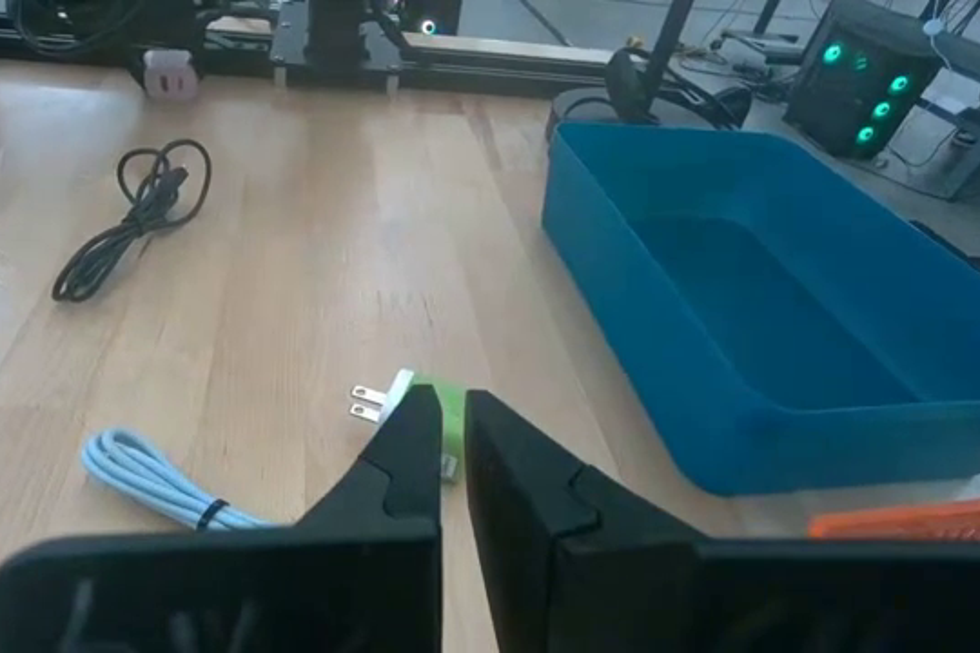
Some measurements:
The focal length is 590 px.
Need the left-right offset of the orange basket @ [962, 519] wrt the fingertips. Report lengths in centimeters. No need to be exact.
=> Looks like 18 cm right.
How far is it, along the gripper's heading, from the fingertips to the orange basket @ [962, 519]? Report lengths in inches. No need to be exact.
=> The orange basket @ [962, 519]: 3 in.
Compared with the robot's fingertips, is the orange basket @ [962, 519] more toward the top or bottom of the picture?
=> The orange basket @ [962, 519] is closer to the bottom edge than the robot's fingertips.
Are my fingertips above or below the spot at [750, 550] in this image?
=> The fingertips appear above the spot at [750, 550] in the image.
